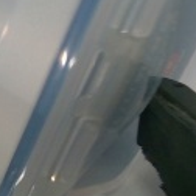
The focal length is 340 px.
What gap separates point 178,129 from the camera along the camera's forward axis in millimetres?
84

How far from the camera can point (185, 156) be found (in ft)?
0.27

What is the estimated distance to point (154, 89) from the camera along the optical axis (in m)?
0.10

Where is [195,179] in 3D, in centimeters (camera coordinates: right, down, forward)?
(2.0, 1.7, 8.0)

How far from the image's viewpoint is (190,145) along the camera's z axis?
81 mm

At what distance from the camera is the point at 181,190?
0.09 metres

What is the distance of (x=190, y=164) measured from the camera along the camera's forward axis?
81 millimetres

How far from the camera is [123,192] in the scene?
0.491 feet

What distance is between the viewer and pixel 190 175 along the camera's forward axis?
81 mm

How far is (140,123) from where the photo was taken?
0.10 metres
